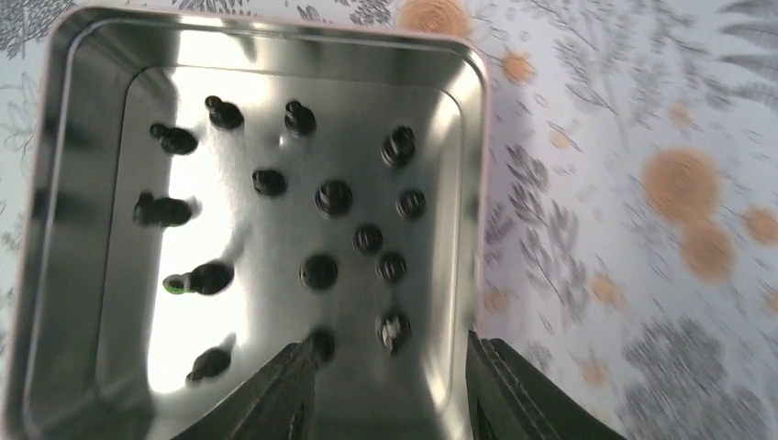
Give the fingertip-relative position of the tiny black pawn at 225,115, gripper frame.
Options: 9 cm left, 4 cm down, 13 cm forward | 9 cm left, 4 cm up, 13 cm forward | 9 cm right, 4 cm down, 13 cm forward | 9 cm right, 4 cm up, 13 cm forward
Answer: 9 cm left, 4 cm up, 13 cm forward
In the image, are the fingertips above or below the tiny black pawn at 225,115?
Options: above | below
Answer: below
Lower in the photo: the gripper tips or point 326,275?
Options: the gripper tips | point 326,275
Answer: the gripper tips
